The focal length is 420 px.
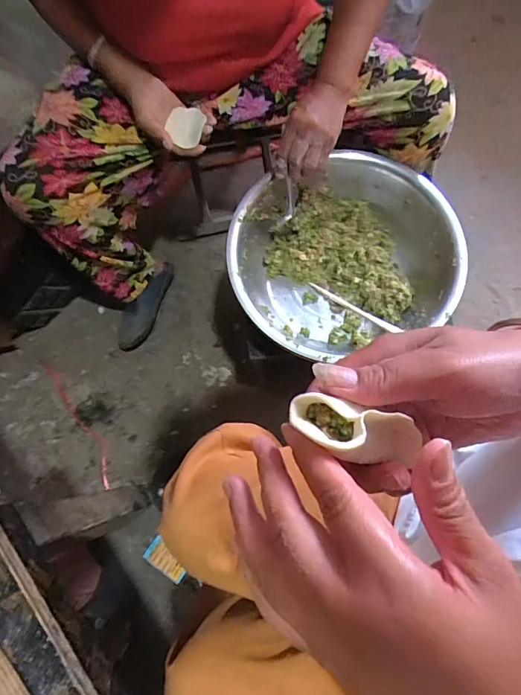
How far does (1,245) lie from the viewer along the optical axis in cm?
76.2

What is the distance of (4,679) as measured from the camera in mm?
294

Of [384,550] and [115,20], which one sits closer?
[384,550]

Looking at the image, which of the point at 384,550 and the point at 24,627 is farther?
the point at 24,627

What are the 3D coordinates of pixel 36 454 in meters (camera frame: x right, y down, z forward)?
(-0.491, 0.234, 0.919)

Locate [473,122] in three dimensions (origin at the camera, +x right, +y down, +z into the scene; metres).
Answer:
(0.605, -0.639, 1.189)

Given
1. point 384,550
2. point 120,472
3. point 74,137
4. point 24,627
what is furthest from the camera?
point 120,472

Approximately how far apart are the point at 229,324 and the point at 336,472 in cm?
79.2

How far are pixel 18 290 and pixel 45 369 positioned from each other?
0.203 m

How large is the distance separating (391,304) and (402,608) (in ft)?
1.827

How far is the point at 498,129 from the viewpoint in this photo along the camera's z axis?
1.217 metres

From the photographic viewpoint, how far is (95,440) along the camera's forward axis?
0.918 metres

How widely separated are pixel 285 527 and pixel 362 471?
0.060 meters

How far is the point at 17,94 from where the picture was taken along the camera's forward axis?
602 millimetres

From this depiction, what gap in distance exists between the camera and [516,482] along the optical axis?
11.00 inches

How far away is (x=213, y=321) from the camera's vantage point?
961 mm

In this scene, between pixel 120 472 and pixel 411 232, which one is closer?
pixel 411 232

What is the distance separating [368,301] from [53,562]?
0.733m

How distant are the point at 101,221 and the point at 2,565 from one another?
520mm

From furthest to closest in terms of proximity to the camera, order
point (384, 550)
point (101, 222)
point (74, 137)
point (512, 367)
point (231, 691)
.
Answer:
point (101, 222) > point (74, 137) > point (231, 691) > point (512, 367) > point (384, 550)

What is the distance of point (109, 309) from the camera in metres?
0.987

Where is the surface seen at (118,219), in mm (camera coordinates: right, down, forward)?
(-242, -218, 715)

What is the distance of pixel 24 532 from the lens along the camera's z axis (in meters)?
0.433
